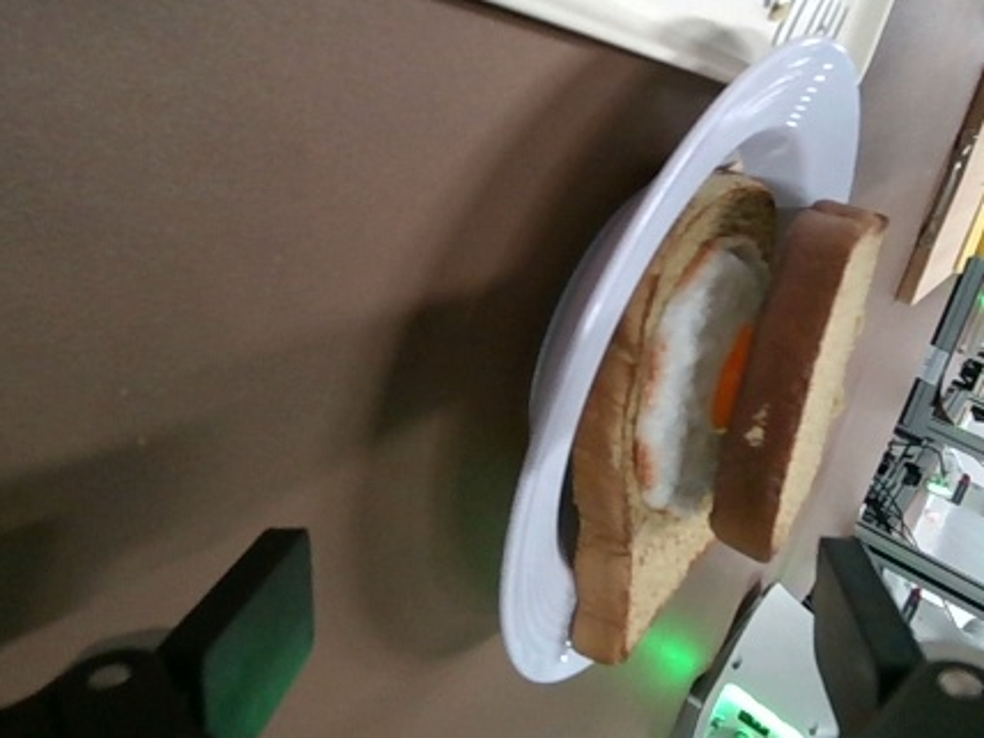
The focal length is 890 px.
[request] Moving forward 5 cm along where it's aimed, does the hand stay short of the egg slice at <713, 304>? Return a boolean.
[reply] True
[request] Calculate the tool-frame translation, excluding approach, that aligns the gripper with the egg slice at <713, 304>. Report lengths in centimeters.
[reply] 4 to the right / 4 up
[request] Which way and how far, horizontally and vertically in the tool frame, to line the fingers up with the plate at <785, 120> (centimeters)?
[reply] 6 to the right / 9 up
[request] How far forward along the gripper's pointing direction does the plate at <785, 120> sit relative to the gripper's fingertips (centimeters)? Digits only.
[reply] 13
